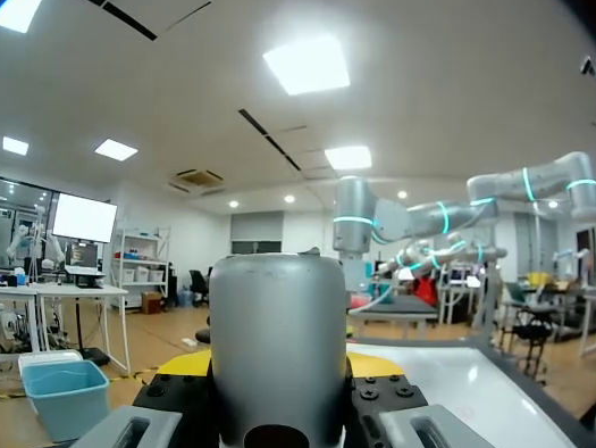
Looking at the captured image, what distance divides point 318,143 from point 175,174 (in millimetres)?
2619

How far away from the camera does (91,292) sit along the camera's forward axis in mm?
1173

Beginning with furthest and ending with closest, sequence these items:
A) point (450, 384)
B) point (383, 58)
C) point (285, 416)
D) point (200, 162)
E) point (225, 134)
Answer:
point (200, 162) → point (225, 134) → point (383, 58) → point (450, 384) → point (285, 416)

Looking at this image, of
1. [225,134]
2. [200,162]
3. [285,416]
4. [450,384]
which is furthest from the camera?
[200,162]

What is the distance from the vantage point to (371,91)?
2.016 meters

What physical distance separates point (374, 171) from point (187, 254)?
14.459ft

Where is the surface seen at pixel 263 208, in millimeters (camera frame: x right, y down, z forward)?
(-814, -374, 5745)

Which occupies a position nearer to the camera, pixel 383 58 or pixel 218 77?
pixel 383 58

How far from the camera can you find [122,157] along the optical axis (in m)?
2.981

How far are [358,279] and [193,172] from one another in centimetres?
402.2

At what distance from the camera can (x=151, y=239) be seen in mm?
4274

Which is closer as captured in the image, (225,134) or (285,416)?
(285,416)

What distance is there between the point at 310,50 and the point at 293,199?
146.74 inches

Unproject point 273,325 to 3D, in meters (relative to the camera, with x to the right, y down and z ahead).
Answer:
(-0.008, 0.031, 0.069)

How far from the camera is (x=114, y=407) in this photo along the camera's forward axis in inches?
32.89

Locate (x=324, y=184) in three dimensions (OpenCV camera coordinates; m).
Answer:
(0.474, -0.714, 4.313)

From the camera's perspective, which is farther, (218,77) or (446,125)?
(446,125)

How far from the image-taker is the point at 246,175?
4.121 metres

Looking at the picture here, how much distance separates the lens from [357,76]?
184.8cm

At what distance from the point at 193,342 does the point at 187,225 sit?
11.253 feet

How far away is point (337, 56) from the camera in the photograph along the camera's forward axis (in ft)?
5.092

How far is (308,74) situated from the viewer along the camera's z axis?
1772 millimetres

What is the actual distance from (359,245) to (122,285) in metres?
4.426
